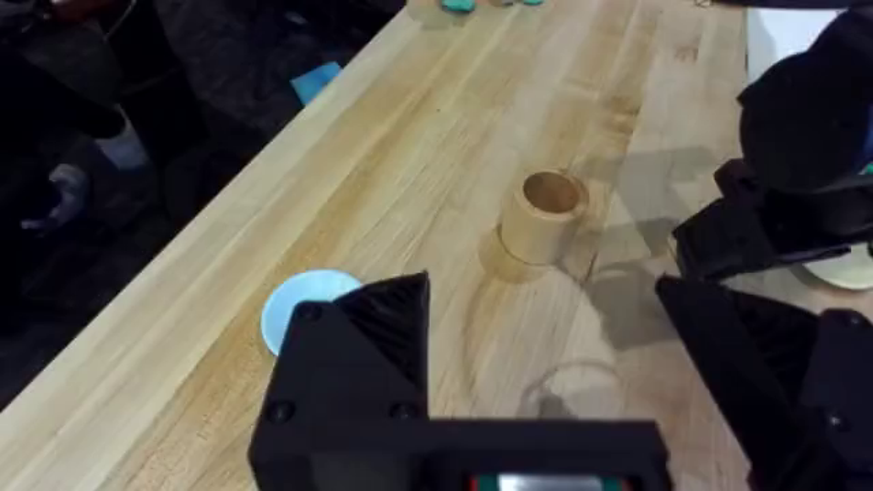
### would the brown cylindrical container be more than 1 inch across
(A) Yes (B) No
A

### What's the depth to the brown cylindrical container?
(A) 7.1 inches (B) 14.6 inches
B

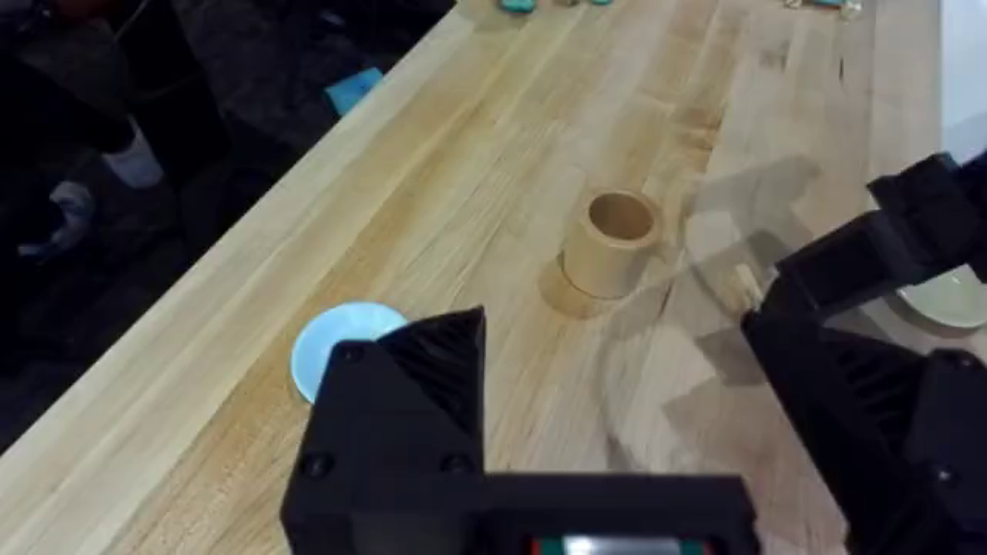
### would the brown cardboard cylindrical cup be more than 1.6 inches across
(A) No (B) Yes
B

### What's the depth to the brown cardboard cylindrical cup?
(A) 14.5 inches (B) 8.6 inches
A

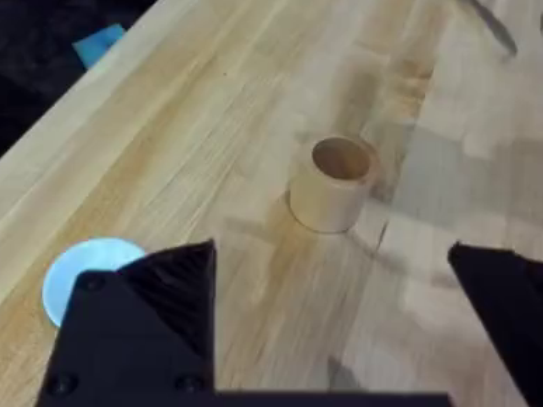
### What's the depth to the brown cardboard cylindrical cup?
(A) 14.7 inches (B) 26.1 inches
A

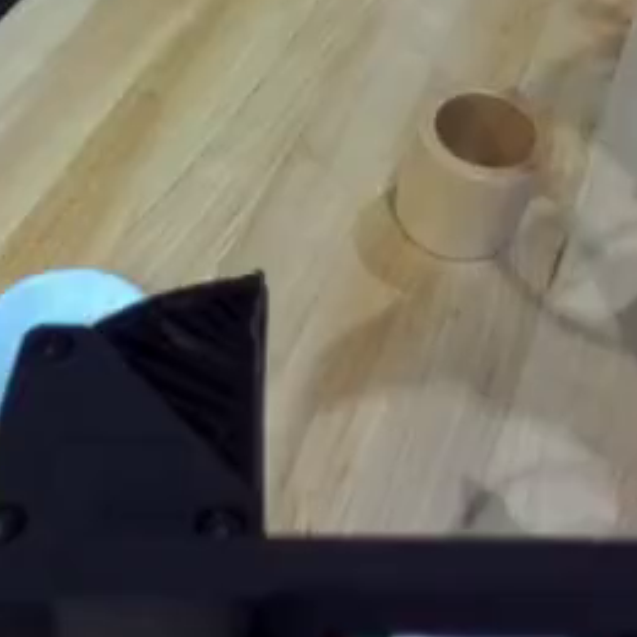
### What's the depth to the brown cardboard cylindrical cup?
(A) 46.9 inches (B) 84.4 inches (C) 14.4 inches (D) 26.0 inches
C

